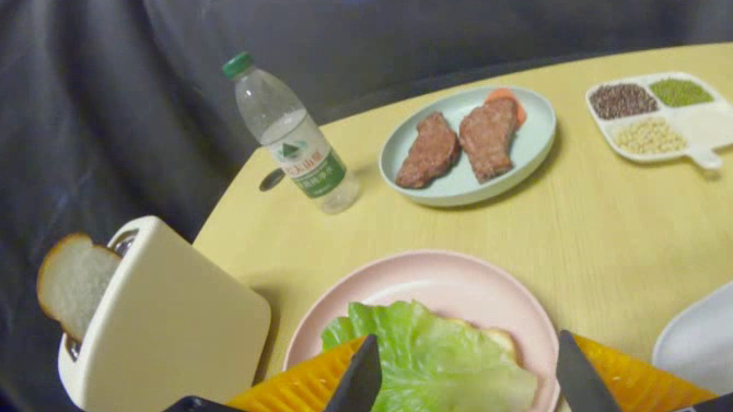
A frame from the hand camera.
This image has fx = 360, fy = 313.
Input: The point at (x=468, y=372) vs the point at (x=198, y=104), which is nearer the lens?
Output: The point at (x=468, y=372) is closer to the camera.
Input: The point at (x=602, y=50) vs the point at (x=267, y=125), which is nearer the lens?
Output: The point at (x=267, y=125) is closer to the camera.
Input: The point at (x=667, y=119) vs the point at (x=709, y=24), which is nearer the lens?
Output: The point at (x=667, y=119) is closer to the camera.
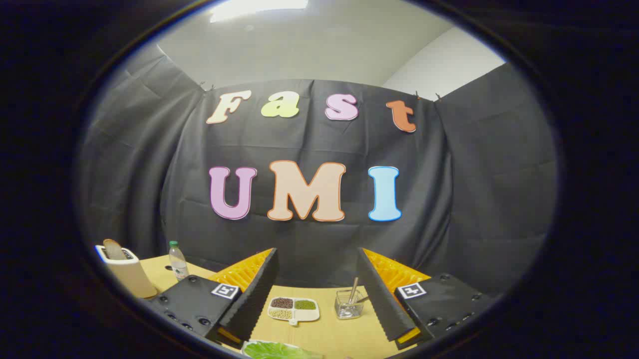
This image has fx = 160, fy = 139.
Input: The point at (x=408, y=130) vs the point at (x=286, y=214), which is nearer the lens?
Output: The point at (x=286, y=214) is closer to the camera.
